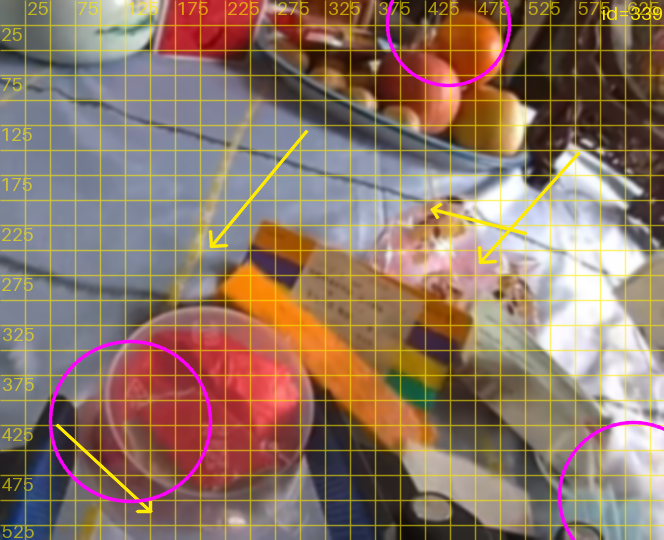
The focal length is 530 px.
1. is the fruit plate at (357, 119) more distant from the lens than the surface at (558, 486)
Yes.
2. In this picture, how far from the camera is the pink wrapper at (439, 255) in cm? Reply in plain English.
The camera sees the pink wrapper at (439, 255) at a depth of 26.4 centimeters.
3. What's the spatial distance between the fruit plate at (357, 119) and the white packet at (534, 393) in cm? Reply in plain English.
The direct distance between the fruit plate at (357, 119) and the white packet at (534, 393) works out to 27.4 centimeters.
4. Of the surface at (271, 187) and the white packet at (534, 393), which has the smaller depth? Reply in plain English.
Of the surface at (271, 187) and the white packet at (534, 393), nearest the camera position is the white packet at (534, 393).
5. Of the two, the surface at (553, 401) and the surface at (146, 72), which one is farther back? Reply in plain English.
Seen from the camera, of the surface at (553, 401) and the surface at (146, 72) the further one is the surface at (146, 72).
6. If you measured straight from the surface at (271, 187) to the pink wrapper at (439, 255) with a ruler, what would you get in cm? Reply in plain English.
The vector from the surface at (271, 187) to the pink wrapper at (439, 255) has a length of 11.3 centimeters.
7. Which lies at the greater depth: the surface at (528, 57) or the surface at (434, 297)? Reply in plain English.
Out of the surface at (528, 57) and the surface at (434, 297), the one further from the camera is the surface at (528, 57).
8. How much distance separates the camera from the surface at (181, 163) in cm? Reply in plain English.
Seen from the camera, the surface at (181, 163) lies at a depth of 29.9 centimeters.
